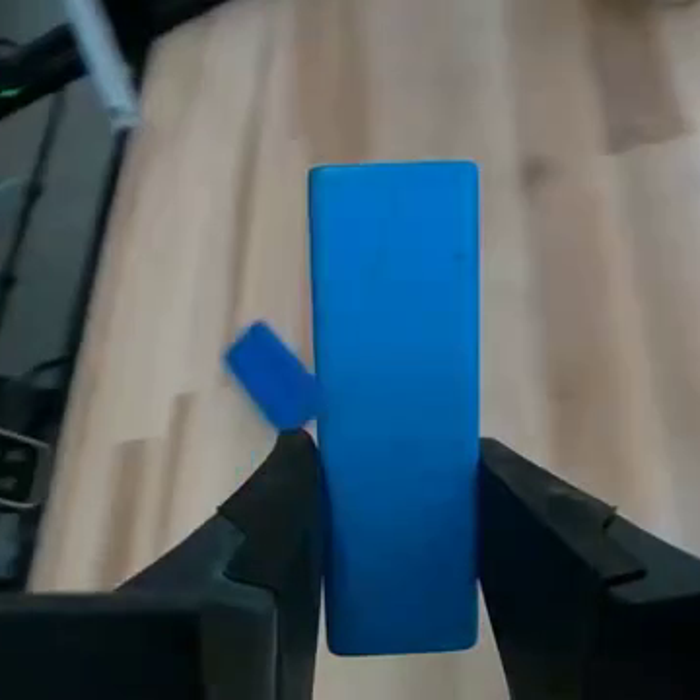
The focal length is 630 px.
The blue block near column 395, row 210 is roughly 2.4 centimetres across.
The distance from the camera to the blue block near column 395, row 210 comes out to 8.9 centimetres.
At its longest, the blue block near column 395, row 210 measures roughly 7.5 centimetres.
